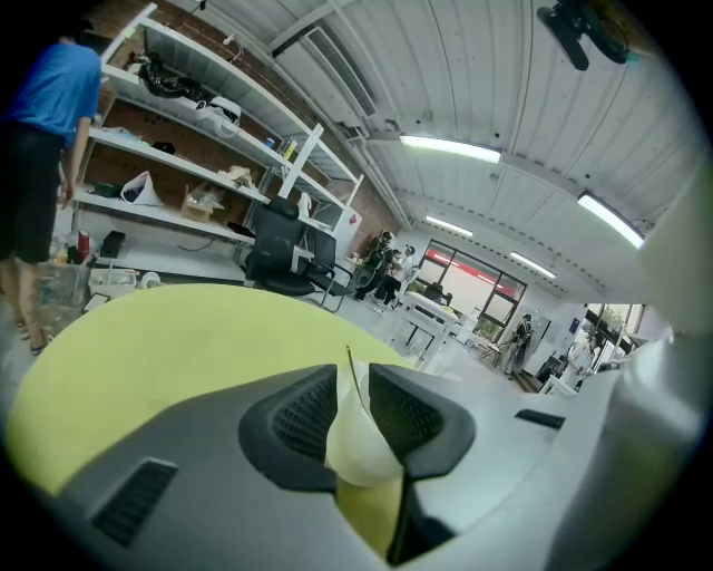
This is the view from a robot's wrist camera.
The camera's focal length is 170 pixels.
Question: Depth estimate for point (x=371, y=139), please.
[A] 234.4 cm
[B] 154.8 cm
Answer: [A] 234.4 cm

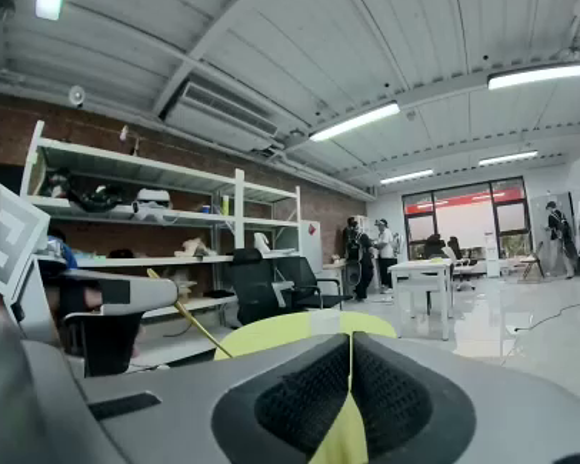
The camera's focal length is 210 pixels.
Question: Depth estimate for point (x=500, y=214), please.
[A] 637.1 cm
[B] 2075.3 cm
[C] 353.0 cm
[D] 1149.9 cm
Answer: [C] 353.0 cm

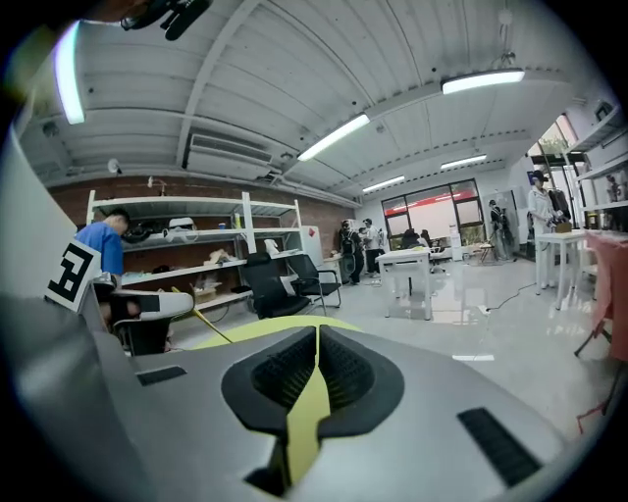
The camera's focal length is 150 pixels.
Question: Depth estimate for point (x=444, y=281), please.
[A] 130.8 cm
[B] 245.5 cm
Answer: [B] 245.5 cm

